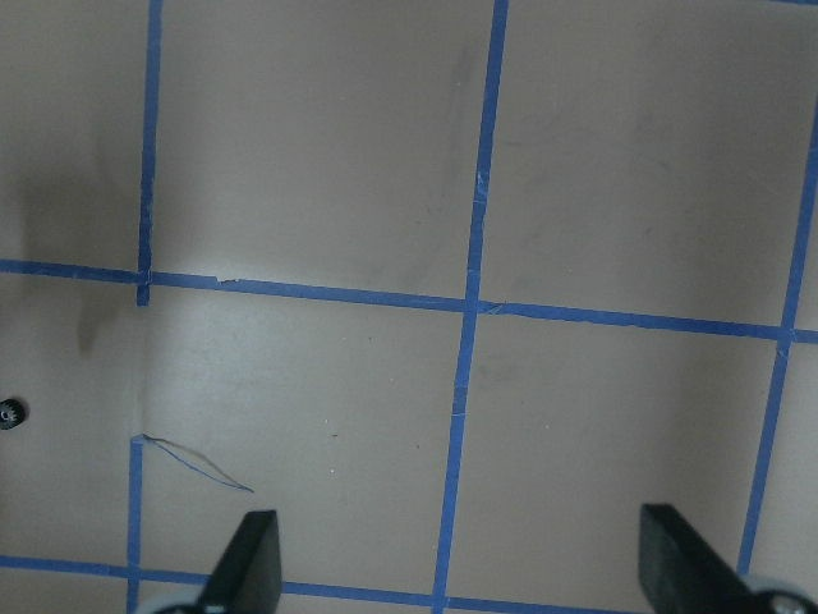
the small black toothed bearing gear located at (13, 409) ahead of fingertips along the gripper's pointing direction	28.5 cm.
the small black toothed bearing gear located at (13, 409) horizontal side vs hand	Left.
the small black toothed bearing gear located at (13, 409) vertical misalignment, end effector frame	Down: 5.3 cm.
